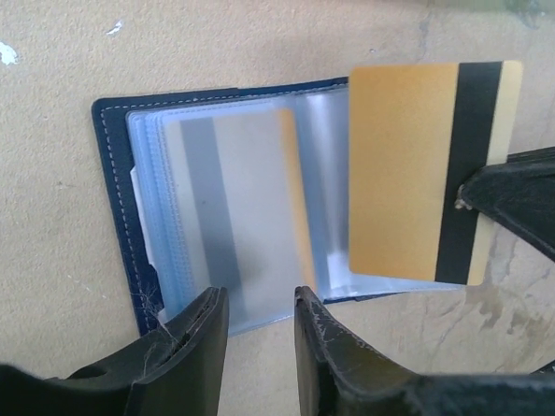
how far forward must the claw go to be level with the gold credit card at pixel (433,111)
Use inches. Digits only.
1.6
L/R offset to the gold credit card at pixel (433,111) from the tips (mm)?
right by 60
